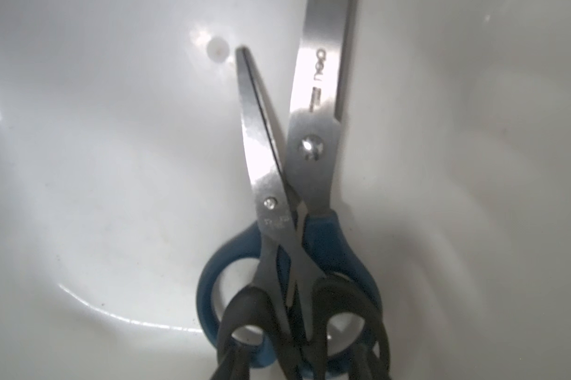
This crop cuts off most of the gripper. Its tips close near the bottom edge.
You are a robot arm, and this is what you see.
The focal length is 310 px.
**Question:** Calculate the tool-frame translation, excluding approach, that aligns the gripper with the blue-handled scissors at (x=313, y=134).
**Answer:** The gripper should go 0.1 in to the right and 2.4 in up.

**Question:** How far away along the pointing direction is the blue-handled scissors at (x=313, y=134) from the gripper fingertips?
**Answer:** Something like 0.9 in.

